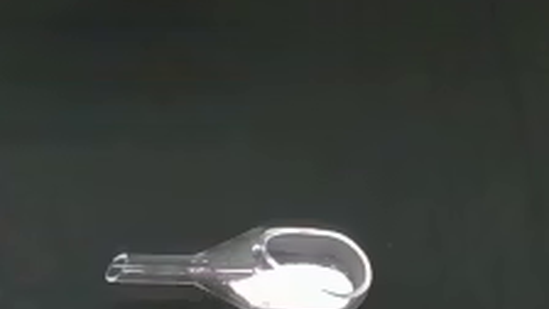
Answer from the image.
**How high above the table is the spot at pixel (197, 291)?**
0.000 metres

